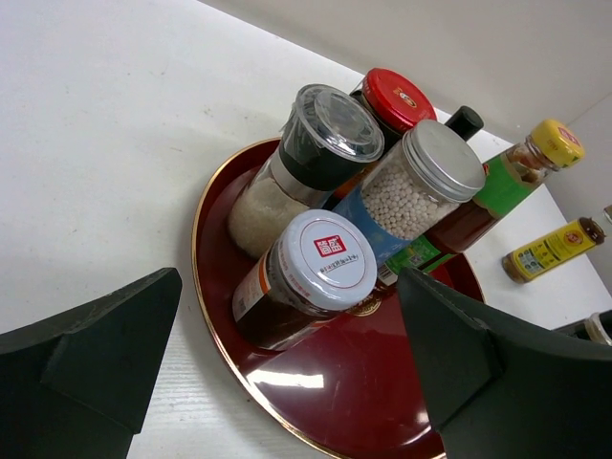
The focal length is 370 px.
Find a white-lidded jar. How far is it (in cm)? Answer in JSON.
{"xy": [316, 273], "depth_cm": 20.1}
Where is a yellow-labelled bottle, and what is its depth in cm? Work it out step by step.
Location: (532, 260)
Edges: (554, 231), (569, 259)
Apparent span = √((569 - 554)² + (259 - 231)²) = 32 px
Actual span ≈ 3.6 cm
Distance from the camera = focal length × actual span / apparent span = 370 × 3.6 / 32 = 41.6 cm
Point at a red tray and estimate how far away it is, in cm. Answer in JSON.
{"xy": [342, 389], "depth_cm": 28.0}
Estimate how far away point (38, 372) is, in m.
0.072
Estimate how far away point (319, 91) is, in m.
0.227
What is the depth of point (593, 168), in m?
0.713
